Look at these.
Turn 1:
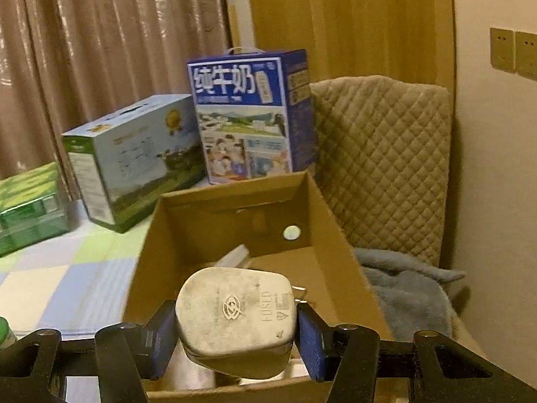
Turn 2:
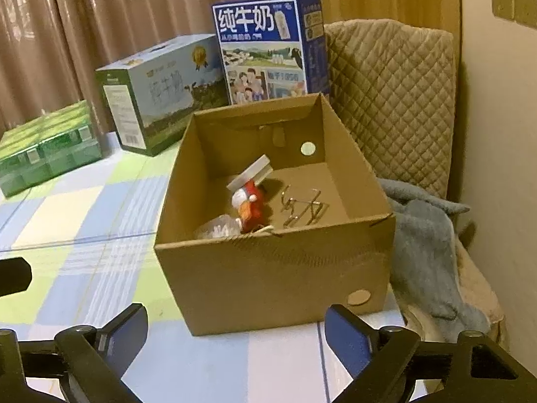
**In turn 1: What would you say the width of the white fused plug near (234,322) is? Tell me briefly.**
roughly 4.3 centimeters

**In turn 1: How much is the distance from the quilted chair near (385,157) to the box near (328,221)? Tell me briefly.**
About 45.9 centimeters.

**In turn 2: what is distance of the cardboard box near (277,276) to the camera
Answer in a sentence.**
The depth is 33.2 centimeters.

